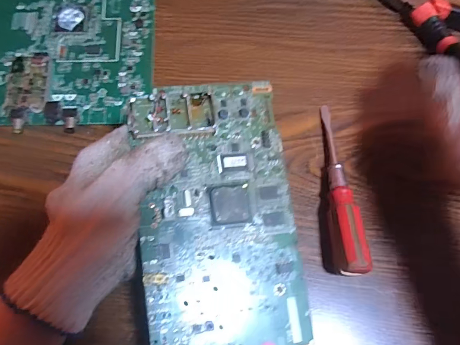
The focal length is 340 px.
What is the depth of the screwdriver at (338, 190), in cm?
25.9
